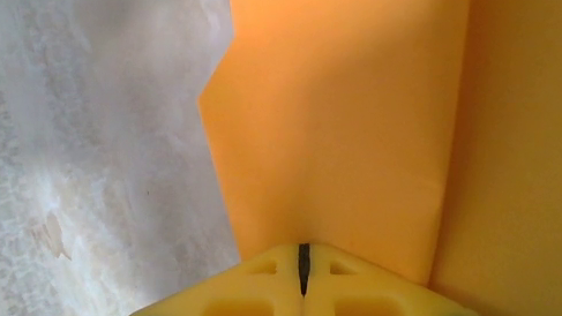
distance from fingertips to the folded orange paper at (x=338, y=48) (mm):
47
